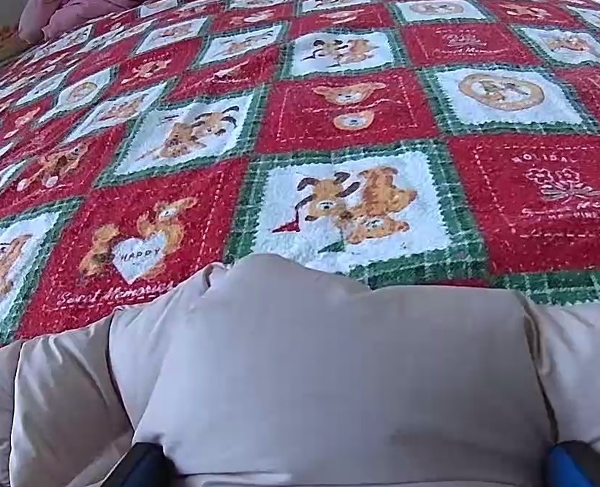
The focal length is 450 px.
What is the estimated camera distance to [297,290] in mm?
96

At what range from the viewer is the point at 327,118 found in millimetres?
234

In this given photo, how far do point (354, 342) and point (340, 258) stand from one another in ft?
0.230

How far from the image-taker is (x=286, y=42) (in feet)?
1.159

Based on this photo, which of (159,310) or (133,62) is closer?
(159,310)

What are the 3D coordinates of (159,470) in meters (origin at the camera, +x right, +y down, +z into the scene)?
(-0.033, 0.049, 0.088)

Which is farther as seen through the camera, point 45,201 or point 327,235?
point 45,201

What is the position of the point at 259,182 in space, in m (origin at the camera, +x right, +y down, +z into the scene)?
(-0.018, -0.027, 0.199)

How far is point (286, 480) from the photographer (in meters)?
0.077

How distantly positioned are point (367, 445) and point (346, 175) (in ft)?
0.439

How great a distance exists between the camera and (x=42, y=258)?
191 millimetres

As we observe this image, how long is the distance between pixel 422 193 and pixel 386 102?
0.281ft

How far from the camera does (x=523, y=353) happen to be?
0.089 m

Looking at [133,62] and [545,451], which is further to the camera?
[133,62]

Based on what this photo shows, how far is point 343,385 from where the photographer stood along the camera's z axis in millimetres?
82

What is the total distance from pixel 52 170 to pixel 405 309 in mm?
256

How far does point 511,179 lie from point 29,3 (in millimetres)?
1145

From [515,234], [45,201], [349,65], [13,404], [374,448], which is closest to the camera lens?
[374,448]

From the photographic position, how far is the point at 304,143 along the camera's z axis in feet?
0.718

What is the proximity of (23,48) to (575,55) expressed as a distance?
1.146 meters

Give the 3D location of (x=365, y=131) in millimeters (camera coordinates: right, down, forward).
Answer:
(31, -56, 218)

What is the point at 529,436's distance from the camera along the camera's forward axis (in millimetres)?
83

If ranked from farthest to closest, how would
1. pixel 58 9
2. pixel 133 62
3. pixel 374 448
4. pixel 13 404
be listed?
pixel 58 9 → pixel 133 62 → pixel 13 404 → pixel 374 448
